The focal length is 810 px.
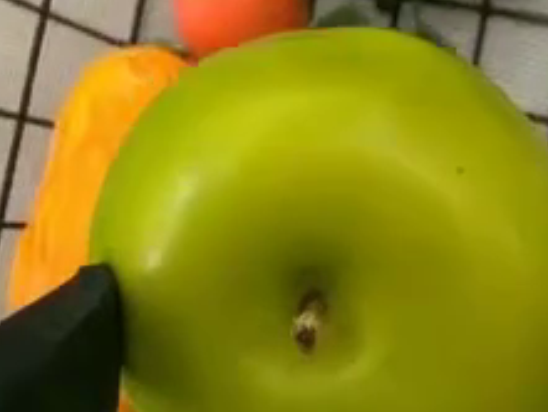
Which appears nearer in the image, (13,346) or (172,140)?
(13,346)

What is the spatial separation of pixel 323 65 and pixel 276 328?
3.5 cm

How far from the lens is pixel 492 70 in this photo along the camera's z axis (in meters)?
0.23

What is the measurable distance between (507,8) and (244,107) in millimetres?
152

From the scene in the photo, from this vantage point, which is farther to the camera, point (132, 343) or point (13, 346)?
point (132, 343)

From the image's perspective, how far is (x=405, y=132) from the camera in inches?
3.97

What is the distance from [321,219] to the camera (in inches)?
4.01

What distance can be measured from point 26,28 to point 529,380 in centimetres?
20.6

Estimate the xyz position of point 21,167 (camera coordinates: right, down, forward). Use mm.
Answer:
(-80, -12, 254)

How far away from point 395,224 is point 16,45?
19.1 cm

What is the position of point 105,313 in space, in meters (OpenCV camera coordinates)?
(-0.020, 0.013, 0.096)

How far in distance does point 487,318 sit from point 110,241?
50 millimetres

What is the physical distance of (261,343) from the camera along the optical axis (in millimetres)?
106

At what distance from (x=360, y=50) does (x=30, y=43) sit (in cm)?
17.3

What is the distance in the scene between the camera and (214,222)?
10.2 centimetres

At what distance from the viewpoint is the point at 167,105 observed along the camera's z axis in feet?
0.37

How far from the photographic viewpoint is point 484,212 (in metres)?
0.10

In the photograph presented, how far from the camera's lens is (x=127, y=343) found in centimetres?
10.8

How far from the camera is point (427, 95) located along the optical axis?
10.5 cm

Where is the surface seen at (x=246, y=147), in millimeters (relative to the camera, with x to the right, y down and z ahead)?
(-3, -8, 103)
